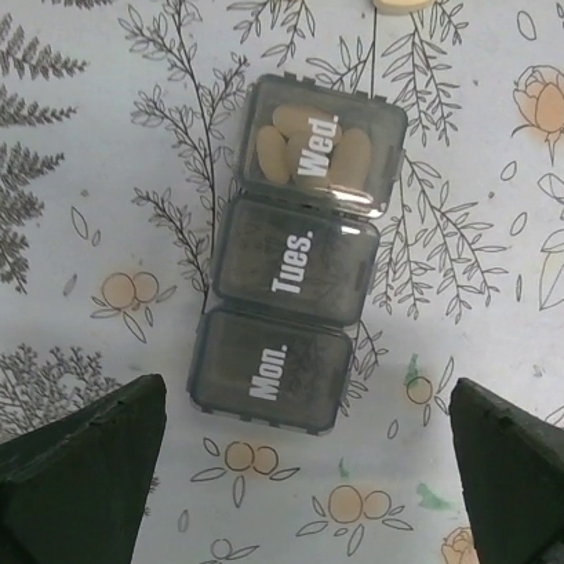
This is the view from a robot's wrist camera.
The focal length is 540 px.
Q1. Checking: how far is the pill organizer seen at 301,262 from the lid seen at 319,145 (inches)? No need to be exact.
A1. The segment joining the pill organizer seen at 301,262 and the lid seen at 319,145 has a length of 1 inch.

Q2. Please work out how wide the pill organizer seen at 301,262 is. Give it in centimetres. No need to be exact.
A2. To grasp the pill organizer seen at 301,262, the gripper must open about 3 centimetres.

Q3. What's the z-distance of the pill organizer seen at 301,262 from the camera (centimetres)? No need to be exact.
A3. The camera is separated from the pill organizer seen at 301,262 by 13 centimetres.

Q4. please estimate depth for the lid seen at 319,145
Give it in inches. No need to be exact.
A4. The camera is separated from the lid seen at 319,145 by 5 inches.

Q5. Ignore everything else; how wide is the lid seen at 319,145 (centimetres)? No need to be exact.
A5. The width of the lid seen at 319,145 is 3 centimetres.

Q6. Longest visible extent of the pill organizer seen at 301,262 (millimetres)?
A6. In real life, the pill organizer seen at 301,262 is about 39 millimetres long.

